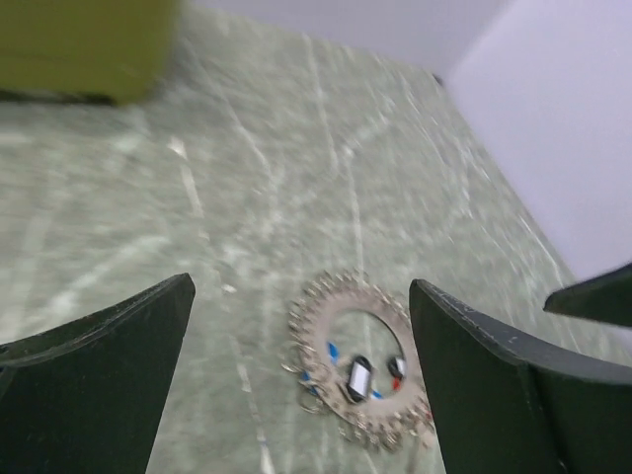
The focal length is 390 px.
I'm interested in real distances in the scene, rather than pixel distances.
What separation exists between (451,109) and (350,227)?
491mm

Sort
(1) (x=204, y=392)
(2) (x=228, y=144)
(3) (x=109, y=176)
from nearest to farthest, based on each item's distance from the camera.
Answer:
(1) (x=204, y=392) < (3) (x=109, y=176) < (2) (x=228, y=144)

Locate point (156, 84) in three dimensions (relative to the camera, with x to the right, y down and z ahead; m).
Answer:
(-0.177, -0.173, 0.429)

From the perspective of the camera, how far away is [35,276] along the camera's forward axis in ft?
0.881

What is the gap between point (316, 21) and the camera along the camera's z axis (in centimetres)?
65.5

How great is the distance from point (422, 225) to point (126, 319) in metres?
0.462

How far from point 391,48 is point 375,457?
0.722 m

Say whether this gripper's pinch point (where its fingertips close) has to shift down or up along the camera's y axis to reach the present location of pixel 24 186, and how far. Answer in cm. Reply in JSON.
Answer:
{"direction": "up", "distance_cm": 6.0}

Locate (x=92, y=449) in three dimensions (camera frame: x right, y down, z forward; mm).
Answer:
(-49, 47, 85)

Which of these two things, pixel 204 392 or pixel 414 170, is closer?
pixel 204 392

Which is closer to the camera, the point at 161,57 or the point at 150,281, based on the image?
the point at 150,281

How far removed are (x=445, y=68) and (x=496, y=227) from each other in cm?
43.1

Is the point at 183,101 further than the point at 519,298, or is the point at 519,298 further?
the point at 519,298

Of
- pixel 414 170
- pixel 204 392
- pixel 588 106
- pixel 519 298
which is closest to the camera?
pixel 204 392

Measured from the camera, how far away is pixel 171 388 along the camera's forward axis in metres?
0.270

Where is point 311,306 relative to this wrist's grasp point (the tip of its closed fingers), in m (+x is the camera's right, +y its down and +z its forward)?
(0.003, 0.045, 0.214)

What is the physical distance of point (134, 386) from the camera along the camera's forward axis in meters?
0.103

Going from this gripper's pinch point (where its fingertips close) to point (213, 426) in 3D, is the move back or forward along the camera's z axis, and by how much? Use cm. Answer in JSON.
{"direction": "forward", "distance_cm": 12.0}

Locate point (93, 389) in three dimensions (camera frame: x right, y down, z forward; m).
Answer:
(-0.049, 0.033, 0.084)

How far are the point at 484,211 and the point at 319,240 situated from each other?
0.339 meters

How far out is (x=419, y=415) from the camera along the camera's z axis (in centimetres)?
35.1

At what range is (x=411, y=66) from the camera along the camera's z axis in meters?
0.811

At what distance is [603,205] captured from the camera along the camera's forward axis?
2.100 ft

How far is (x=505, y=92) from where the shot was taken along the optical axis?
2.503 feet

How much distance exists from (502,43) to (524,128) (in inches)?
7.12

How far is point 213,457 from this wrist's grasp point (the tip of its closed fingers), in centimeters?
18.1

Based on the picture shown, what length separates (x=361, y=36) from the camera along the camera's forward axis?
0.713 metres
